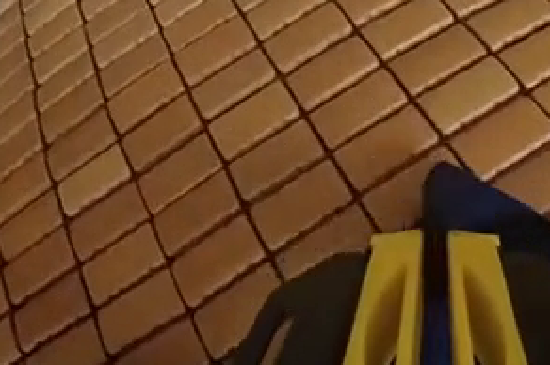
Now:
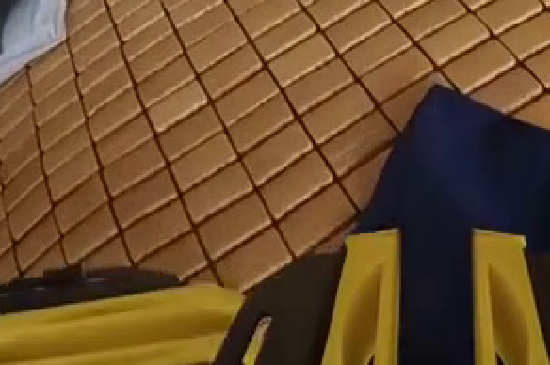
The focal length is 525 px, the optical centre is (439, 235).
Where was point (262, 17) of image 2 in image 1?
[206, 55]
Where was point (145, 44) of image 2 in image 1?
[63, 88]
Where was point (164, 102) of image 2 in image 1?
[78, 174]
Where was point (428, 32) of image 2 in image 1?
[432, 83]
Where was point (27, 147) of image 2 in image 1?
out of view
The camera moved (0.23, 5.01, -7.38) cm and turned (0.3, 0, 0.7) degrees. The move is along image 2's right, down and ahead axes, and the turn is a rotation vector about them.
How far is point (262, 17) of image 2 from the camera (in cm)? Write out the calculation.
Same point in image 1: (206, 55)
Lens distortion: too large to triangulate
Estimated depth ≈ 27.0 cm
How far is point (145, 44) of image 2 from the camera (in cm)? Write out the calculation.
Same point in image 1: (63, 88)
Lens distortion: too large to triangulate
Estimated depth ≈ 27.1 cm
